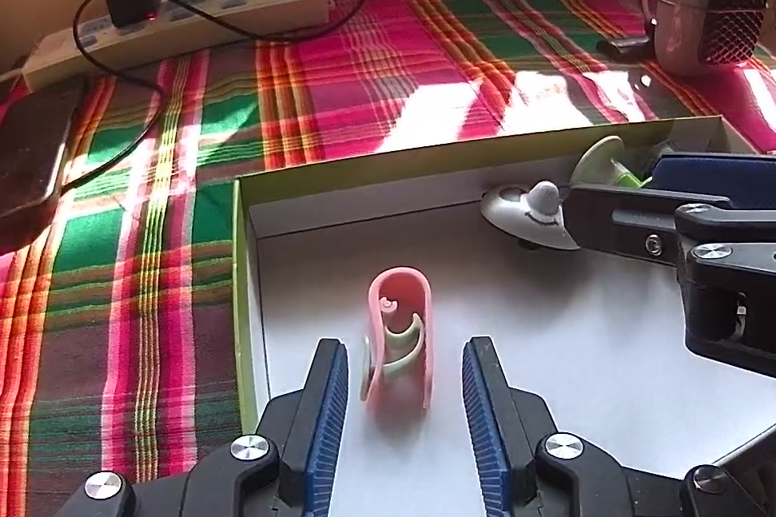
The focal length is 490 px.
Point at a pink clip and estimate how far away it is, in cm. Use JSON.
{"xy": [400, 342], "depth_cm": 15.5}
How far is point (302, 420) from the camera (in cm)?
8.6
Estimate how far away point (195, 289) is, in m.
0.19
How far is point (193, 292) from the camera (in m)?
0.18
